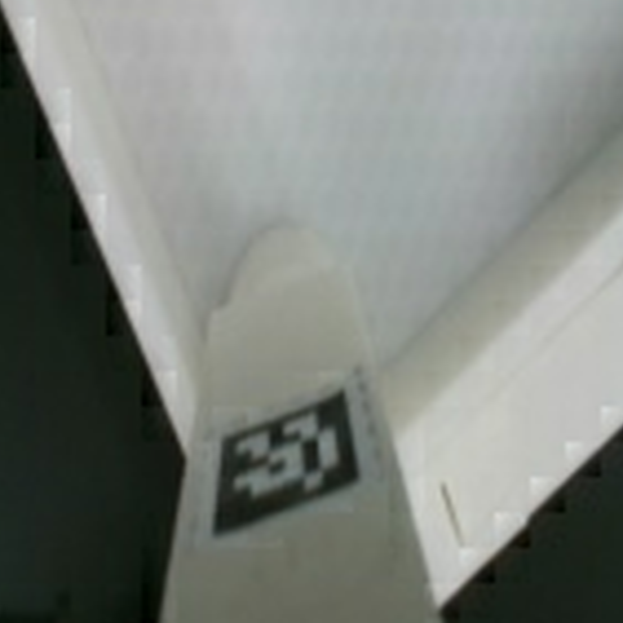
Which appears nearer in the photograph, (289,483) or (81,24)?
(289,483)

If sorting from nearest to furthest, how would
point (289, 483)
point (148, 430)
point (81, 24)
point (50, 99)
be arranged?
1. point (289, 483)
2. point (50, 99)
3. point (81, 24)
4. point (148, 430)

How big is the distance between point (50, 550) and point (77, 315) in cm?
3.9

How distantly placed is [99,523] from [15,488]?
0.022 meters

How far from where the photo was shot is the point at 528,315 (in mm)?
164

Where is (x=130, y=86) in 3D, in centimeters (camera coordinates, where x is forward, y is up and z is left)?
(17.2, 3.1, 4.4)

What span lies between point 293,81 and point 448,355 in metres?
0.055

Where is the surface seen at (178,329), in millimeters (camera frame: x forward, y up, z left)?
(164, -2, 31)

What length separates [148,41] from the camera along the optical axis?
17.0cm

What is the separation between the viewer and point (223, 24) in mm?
171

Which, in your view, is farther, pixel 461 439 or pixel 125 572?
pixel 125 572

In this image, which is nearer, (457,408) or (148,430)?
(457,408)

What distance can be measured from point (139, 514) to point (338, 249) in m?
0.068

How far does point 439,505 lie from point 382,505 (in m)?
0.080

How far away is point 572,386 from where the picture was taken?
0.167 m

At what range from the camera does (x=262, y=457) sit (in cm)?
10.7

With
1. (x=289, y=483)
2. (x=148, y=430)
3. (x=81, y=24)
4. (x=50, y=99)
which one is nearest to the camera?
(x=289, y=483)

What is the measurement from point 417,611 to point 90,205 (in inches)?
3.92

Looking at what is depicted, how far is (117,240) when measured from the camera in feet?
0.503

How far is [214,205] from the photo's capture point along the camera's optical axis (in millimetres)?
178

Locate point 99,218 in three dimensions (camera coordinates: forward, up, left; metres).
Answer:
(0.152, 0.011, 0.046)

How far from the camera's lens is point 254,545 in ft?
0.310

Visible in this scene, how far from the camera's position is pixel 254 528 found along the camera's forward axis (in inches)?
3.80
